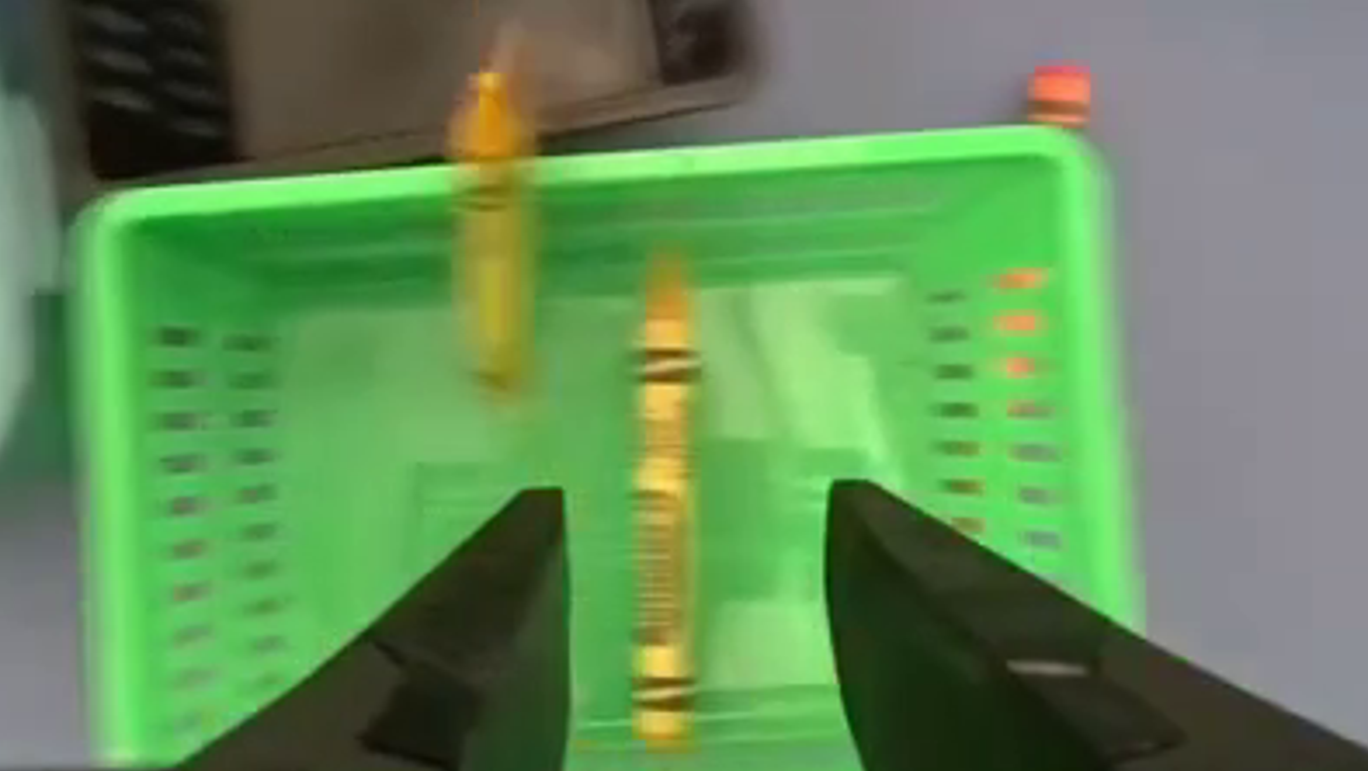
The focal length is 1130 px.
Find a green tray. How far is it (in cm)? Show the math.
Pixel: (140, 467)
Edges: (83, 523), (1127, 480)
Size in pixels = √((1127 - 83)² + (523 - 480)²) = 1045 px
Actual size ≈ 15.3 cm
Depth = focal length × actual size / size in pixels = 1130 × 15.3 / 1045 = 16.5 cm
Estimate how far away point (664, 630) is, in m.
0.211
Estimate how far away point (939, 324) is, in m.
0.210
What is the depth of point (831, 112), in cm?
22.7
